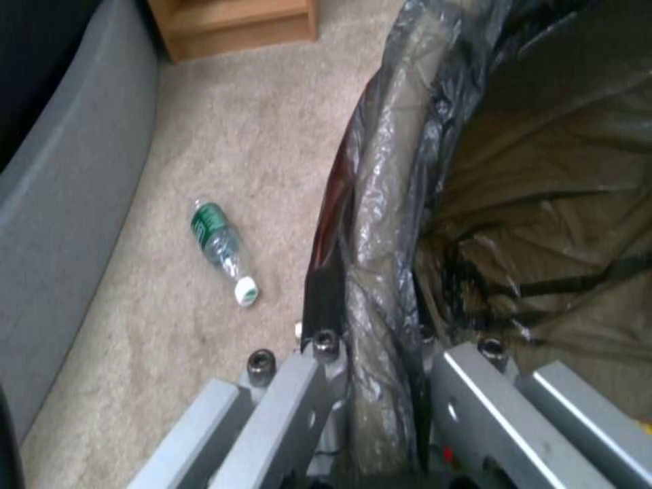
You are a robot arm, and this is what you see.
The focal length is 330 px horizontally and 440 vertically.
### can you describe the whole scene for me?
a silver gripper reaches in from the bottom, with its fingers on either side of the rim of a bin lined with a dark, see-through plastic bag. a clear bottle with a green label and white cap lies on the beige carpet to the left. there's a curved grey piece along the left side and the bottom of some wooden furniture at the top.

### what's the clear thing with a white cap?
a plastic bottle

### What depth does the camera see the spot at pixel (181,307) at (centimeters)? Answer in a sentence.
The camera is 57.9 cm from the spot at pixel (181,307).

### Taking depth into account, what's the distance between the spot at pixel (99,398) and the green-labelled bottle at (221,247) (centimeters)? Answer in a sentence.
It's about 25.8 cm.

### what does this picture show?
a metal gripper is holding the rim of a bin lined with a dark plastic bag, with a plastic bottle lying on the carpet nearby.

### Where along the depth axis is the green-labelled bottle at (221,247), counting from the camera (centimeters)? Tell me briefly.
About 55.9 cm.

